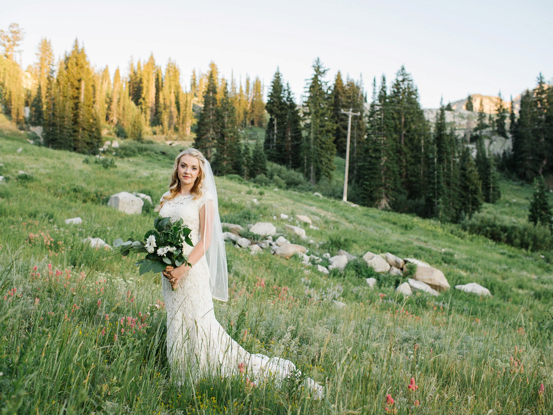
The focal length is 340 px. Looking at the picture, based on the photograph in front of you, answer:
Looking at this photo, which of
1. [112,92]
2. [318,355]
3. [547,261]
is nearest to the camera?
[318,355]

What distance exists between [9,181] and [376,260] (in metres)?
12.6

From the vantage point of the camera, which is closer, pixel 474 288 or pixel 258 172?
pixel 474 288

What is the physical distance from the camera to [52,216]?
8.45 m

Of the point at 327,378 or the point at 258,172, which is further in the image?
the point at 258,172

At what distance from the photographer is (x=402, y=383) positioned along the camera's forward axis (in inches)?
114

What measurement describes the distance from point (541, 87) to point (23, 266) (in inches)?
3480

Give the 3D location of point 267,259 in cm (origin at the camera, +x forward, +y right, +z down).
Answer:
(869, -23, 133)

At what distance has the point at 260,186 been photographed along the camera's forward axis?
87.5ft

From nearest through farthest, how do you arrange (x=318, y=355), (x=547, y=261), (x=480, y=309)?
(x=318, y=355) < (x=480, y=309) < (x=547, y=261)

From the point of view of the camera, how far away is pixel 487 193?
5134 cm

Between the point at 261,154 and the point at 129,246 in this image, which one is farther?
the point at 261,154

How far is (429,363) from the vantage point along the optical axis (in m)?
3.28

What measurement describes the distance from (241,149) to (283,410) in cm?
4434

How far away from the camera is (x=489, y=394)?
3.04 meters

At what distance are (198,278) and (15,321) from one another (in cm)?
144

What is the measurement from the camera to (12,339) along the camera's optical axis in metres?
2.36

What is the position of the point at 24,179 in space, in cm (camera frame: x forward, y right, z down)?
(1205, -921, -103)

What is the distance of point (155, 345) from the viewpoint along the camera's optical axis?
2594mm

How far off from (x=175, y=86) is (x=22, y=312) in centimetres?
8108

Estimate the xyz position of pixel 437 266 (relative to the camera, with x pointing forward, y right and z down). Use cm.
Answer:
(1212, 565, 208)

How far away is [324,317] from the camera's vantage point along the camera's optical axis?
15.0 ft

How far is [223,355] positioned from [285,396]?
0.57m
